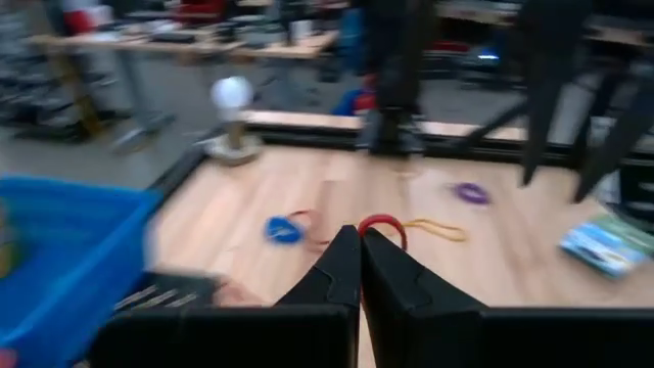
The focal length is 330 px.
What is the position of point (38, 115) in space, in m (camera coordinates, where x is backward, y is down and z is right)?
(-2.462, -0.542, -2.192)

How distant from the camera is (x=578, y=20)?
14.9 centimetres

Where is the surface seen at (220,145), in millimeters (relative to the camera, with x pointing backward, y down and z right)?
(-661, -83, -219)

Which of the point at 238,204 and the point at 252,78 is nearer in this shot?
the point at 238,204

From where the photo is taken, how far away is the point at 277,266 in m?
0.43

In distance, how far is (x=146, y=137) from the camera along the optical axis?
8.679ft

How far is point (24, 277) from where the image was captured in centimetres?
24.1

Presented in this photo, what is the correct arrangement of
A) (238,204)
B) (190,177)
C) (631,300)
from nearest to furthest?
(631,300), (238,204), (190,177)

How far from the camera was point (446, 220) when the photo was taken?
511 millimetres

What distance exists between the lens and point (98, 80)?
2761mm

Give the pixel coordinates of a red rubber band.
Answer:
(381,224)

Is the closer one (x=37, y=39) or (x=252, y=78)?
(x=37, y=39)

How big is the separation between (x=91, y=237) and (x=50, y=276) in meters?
0.04

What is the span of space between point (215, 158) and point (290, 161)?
0.502ft

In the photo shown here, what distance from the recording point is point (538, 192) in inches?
22.71

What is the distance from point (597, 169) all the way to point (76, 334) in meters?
0.28

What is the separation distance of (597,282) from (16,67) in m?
3.31

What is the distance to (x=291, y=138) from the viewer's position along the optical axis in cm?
71.5
